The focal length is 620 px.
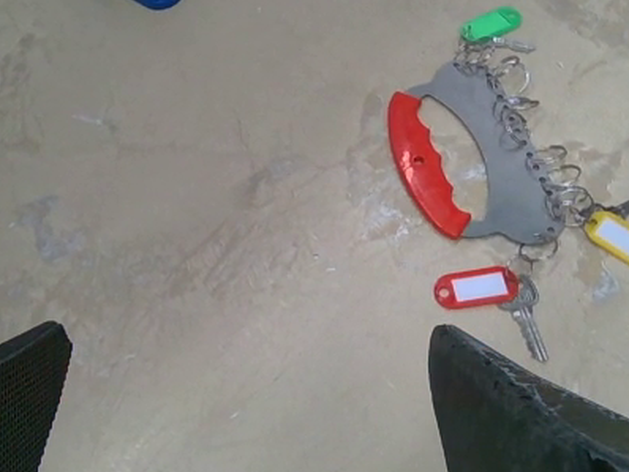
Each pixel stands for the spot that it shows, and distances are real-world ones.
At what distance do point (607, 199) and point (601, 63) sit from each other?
11.2 cm

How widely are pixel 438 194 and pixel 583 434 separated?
12.53 inches

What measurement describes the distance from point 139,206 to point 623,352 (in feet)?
1.020

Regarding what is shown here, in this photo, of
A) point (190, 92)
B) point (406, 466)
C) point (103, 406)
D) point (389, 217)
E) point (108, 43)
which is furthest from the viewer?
point (108, 43)

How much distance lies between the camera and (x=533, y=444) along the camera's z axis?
0.305ft

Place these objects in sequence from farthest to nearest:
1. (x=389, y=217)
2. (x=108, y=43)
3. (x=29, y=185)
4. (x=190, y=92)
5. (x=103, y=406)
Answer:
(x=108, y=43) > (x=190, y=92) > (x=29, y=185) > (x=389, y=217) > (x=103, y=406)

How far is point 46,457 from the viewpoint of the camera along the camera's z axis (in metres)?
0.342

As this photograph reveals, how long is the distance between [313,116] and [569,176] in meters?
0.175

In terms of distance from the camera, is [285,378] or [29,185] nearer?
[285,378]

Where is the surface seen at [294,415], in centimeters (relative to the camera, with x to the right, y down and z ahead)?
(-1.1, 10.1, 34.5)

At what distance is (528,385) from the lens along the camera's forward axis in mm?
107

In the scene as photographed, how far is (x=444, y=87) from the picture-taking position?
0.440 m

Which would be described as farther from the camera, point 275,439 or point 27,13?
point 27,13

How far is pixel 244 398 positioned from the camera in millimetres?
351

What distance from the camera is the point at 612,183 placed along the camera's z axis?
39.9cm

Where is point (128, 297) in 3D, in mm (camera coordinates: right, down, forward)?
(-118, 39, 385)

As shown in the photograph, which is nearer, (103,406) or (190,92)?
(103,406)

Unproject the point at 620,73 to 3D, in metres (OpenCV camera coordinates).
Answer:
(0.213, -0.113, 0.438)

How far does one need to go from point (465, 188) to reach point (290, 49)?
17.4 cm

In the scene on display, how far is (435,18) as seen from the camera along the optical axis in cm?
47.4

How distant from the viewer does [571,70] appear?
441mm

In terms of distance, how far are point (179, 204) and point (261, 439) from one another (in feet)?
0.543

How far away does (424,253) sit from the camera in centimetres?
38.5
